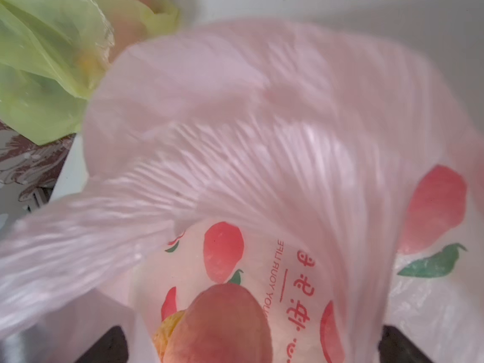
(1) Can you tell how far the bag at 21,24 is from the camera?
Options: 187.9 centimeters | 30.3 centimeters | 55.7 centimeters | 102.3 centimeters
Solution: 30.3 centimeters
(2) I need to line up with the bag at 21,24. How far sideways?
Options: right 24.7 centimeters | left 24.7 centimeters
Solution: left 24.7 centimeters
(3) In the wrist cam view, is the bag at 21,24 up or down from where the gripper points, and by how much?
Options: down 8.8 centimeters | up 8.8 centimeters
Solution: up 8.8 centimeters
